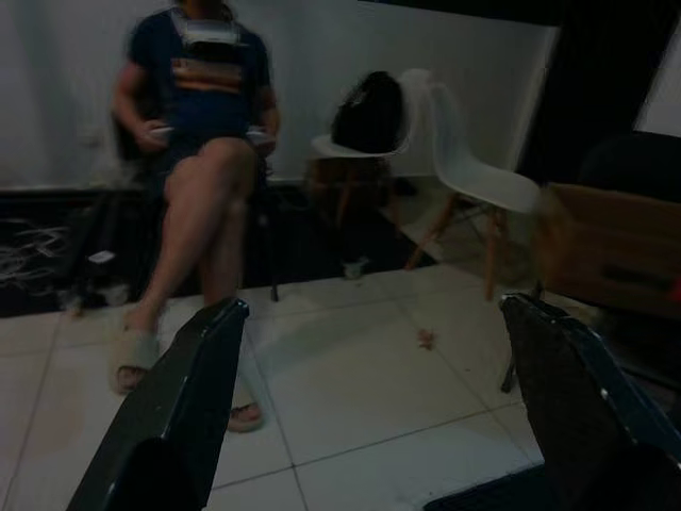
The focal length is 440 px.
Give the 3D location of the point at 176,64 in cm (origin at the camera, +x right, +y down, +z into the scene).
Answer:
(-46.9, -52.2, 121.1)

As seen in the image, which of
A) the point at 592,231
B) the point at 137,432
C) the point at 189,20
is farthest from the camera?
the point at 189,20

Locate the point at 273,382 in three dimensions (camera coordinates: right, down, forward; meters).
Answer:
(-0.183, 0.345, 1.135)

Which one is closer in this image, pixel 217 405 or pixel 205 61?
pixel 217 405

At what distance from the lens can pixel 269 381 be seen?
1.14 meters

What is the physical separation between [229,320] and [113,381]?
90.7 centimetres

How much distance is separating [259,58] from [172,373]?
1399 mm

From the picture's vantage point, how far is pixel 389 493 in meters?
0.89

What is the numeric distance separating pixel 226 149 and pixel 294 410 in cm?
63.9

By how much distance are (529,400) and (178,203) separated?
38.41 inches

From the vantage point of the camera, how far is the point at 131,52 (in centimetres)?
124.6

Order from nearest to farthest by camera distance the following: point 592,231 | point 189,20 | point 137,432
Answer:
1. point 137,432
2. point 592,231
3. point 189,20

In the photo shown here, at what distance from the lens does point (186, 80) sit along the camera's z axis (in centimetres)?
122.3

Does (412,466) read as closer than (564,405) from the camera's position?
No

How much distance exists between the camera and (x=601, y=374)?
0.238 feet

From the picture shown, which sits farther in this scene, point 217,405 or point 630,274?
point 630,274

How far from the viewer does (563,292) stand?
95.0cm

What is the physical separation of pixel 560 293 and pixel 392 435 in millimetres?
503

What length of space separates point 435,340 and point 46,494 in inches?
40.27

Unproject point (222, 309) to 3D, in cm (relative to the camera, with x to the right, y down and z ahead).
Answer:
(-2.5, 1.2, 8.9)

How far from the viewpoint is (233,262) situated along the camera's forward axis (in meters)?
1.03

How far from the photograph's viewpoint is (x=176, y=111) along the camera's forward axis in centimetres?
123.3

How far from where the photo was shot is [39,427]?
3.165 feet
